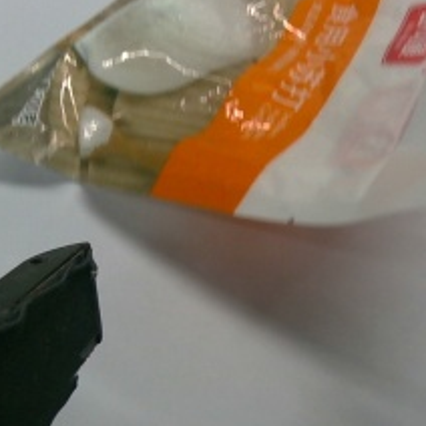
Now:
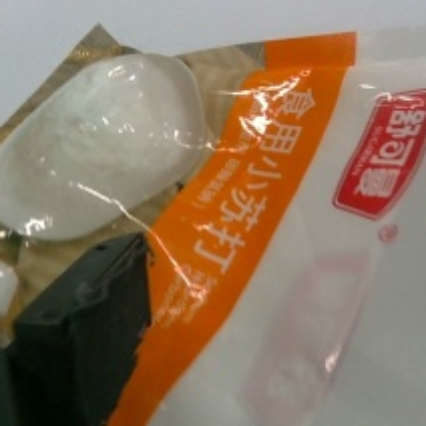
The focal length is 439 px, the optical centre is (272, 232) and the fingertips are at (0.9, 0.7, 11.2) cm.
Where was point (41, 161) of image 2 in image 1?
[134, 40]
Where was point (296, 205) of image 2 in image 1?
[351, 69]
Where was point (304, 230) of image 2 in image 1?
[360, 80]
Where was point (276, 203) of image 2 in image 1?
[334, 71]
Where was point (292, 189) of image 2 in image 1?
[347, 61]
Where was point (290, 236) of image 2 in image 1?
[349, 84]
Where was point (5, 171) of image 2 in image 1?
[102, 45]
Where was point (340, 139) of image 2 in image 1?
[382, 31]
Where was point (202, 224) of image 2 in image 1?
[275, 84]
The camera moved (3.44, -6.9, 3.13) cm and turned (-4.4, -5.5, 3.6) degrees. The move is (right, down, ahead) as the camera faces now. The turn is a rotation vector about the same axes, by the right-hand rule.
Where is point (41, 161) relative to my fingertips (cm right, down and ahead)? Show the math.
Match in image 1: (134, 40)
Lens distortion: small
With the camera's turn undone = (134, 40) rotated by (4.4, 5.5, -3.6) degrees = (162, 12)
Disparity in y = 12 - 161 = -149 px
Pixels from centre = 12 - 232 = -220 px
Depth = (focal length · move down - pixels from centre · move ahead) / disparity = (439 · (-6.9) - (-220) · 3.13) / (-149) = (-3029.1 - (-688.6)) / (-149) = -2340.5 / (-149) = 15.7 cm
Right of the camera ≈ -8.4 cm
Down from the camera ≈ -2.6 cm
From the fingertips = (right, down, depth) - fingertips = (-8.4, -2.6, 15.7) - (0.9, 0.7, 11.2) = (-9.3, -3.3, 4.5) cm
Between the fingers? no
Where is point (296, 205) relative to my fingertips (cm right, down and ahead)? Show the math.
Match in image 1: (351, 69)
Lens distortion: small
With the camera's turn undone = (351, 69) rotated by (4.4, 5.5, -3.6) degrees = (387, 19)
Disparity in y = 19 - 205 = -186 px
Pixels from centre = 19 - 232 = -213 px
Depth = (focal length · move down - pixels from centre · move ahead) / disparity = (439 · (-6.9) - (-213) · 3.13) / (-186) = (-3029.1 - (-666.69)) / (-186) = -2362.41 / (-186) = 12.7 cm
Right of the camera = (x - centre x) · depth / focal length = (296 - 272) · 12.7 / 439 = 0.7 cm
Down from the camera = (y - centre y) · depth / focal length = (205 - 232) · 12.7 / 439 = -0.8 cm
From the fingertips = (right, down, depth) - fingertips = (0.7, -0.8, 12.7) - (0.9, 0.7, 11.2) = (-0.2, -1.5, 1.5) cm
Between the fingers? no
